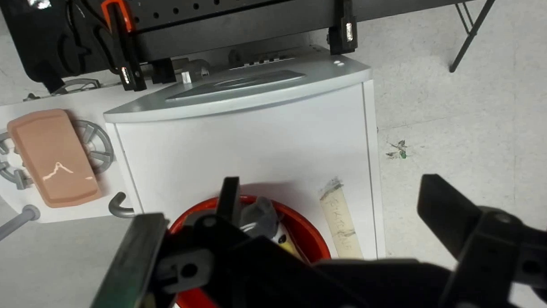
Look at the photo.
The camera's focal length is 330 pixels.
Input: does the point at (325, 222) sit further than 50 centimeters away from the lens
Output: no
Input: Give me the depth of the point at (476, 136). [centimetres]
Output: 118.9 centimeters
Input: Estimate how far the point at (325, 222) lies from the point at (119, 159) in the physical scene. [centimetres]
Output: 22.1 centimeters
Input: How far apart, point to point, are the point at (321, 40) and the point at (476, 136)? [centimetres]
Output: 73.1 centimeters
Input: Straight-line distance, the point at (328, 79) to the point at (542, 192)? [centimetres]
Output: 138.9 centimeters
Input: Please report the distance between the lens and the point at (119, 159). [centimetres]
Output: 33.6 centimeters
Input: At what distance from the camera does the point at (542, 192) appear? [centimetres]
Output: 124.3 centimeters
